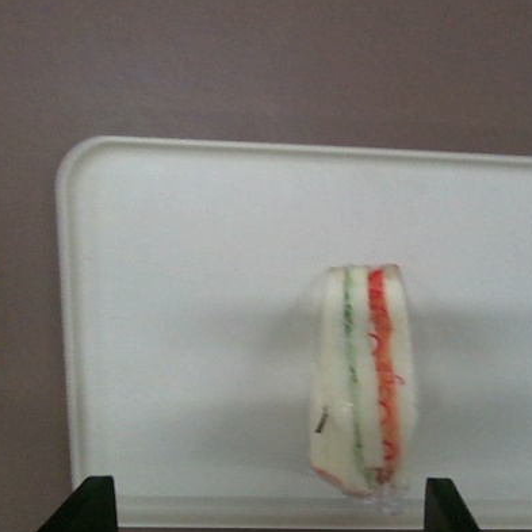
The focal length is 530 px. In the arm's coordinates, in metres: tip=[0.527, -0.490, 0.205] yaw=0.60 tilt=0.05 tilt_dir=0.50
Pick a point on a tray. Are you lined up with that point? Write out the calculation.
Tray: pixel (199, 245)
Where the gripper would land: (281, 344)
Gap right in the picture: about -0.052 m
Gap up in the picture: about 0.067 m
Picture right, in the arm's axes = (cos(yaw), sin(yaw)) = (cos(0.60), sin(0.60)) = (0.825, 0.565)
Picture up, in the arm's axes = (-sin(yaw), cos(yaw)) = (-0.565, 0.825)
Move = gap right * picture right + gap up * picture up = -0.052 * (0.825, 0.565) + 0.067 * (-0.565, 0.825) = (-0.081, 0.026) m
Goal = tip + move = (0.527, -0.490) + (-0.081, 0.026) = (0.446, -0.464) m
Distance to move = sqrt((-0.081)^2 + 0.026^2) = 0.085 m
Lined up (within 0.02 m)? 0.085 >= 0.02, so no
